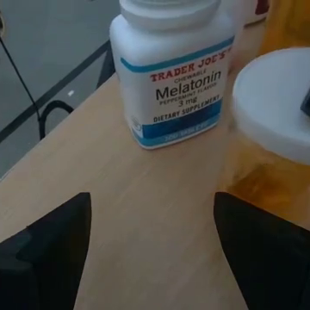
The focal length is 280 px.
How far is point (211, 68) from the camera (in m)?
0.117
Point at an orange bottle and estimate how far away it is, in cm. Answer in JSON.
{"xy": [298, 173], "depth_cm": 7.6}
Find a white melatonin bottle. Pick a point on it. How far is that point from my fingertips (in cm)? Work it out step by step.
Where the fingertips would meet: pixel (153, 206), depth ≈ 11.0 cm
White melatonin bottle: pixel (173, 72), depth ≈ 11.4 cm
Ahead = object depth − fingertip depth = 11.4 − 11.0 = 0.4 cm
Right of the fingertips ≈ 0.8 cm
Down from the fingertips ≈ -5.4 cm
Total distance = √(ahead² + right² + down²) = √(0.4² + 0.8² + (-5.4)²) = 5.5 cm
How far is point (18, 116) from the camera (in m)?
1.566
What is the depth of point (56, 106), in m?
1.248
